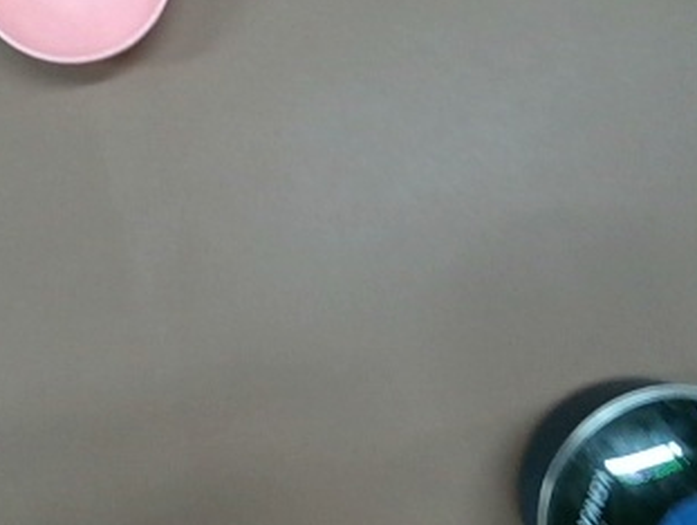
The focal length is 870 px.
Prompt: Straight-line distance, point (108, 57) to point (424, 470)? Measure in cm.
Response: 36.4 cm

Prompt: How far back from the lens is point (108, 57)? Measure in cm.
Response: 57.5 cm

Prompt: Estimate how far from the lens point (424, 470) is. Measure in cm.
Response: 63.3 cm

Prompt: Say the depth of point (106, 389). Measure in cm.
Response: 61.2 cm

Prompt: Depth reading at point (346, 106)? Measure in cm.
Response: 62.7 cm

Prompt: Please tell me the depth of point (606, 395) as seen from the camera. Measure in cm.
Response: 61.3 cm

